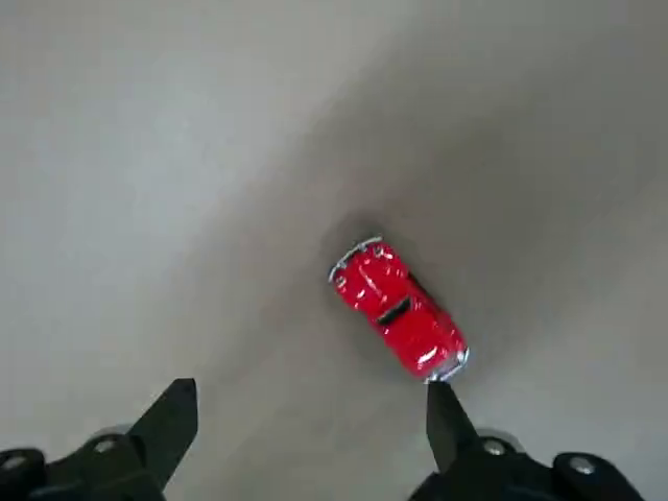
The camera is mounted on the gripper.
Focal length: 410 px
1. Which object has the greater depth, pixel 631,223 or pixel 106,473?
pixel 631,223
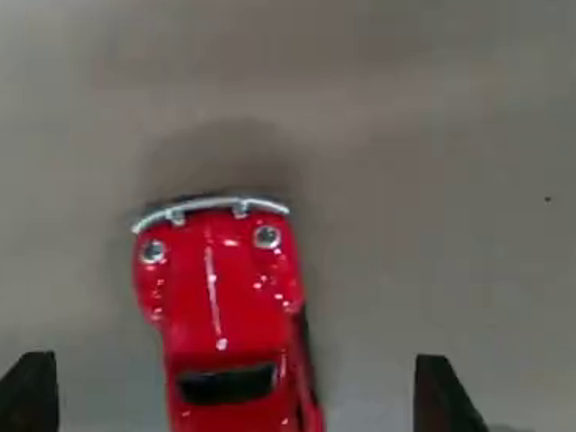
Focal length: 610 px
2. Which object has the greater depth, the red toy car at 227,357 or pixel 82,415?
pixel 82,415
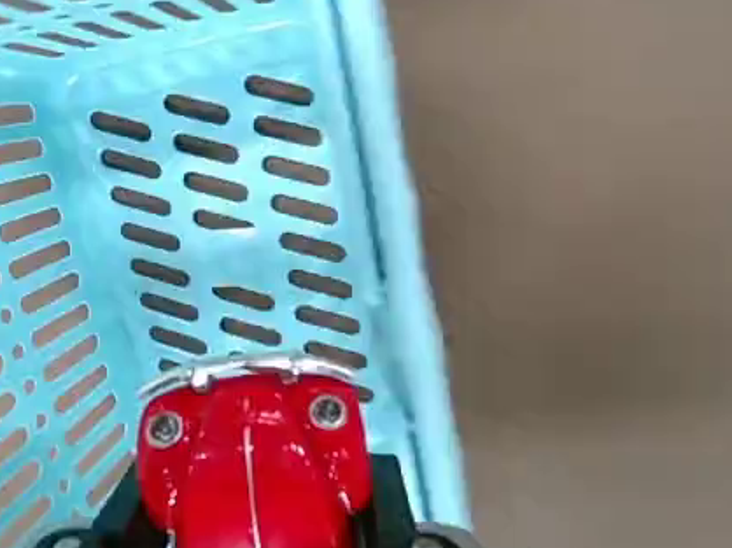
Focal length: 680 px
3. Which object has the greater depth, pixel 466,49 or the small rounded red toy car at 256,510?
pixel 466,49
